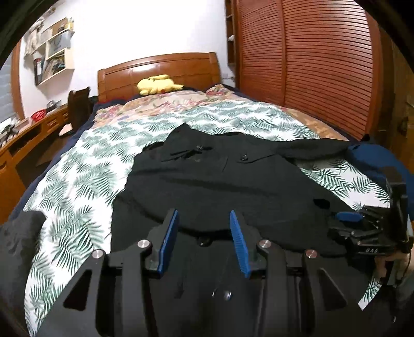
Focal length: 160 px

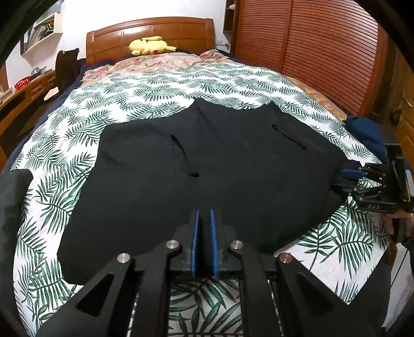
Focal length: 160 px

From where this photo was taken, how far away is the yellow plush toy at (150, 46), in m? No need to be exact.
1.08 m
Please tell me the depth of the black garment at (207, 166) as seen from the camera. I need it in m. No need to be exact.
0.20 m
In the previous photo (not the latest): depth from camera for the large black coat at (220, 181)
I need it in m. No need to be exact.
0.36 m
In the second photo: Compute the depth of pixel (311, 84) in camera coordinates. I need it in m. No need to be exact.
0.72 m
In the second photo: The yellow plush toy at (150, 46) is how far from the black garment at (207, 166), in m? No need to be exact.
1.57 m
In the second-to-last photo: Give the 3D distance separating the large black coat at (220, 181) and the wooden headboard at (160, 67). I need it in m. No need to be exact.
1.71 m
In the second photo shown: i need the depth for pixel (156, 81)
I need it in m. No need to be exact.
0.61 m
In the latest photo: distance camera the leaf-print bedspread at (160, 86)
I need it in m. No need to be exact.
0.56 m
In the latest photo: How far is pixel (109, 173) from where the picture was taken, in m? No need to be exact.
0.18 m
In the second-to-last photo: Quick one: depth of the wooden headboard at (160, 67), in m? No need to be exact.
1.45 m
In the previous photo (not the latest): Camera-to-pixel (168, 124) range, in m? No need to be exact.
0.75 m
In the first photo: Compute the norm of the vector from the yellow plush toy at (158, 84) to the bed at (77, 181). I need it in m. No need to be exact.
1.35 m
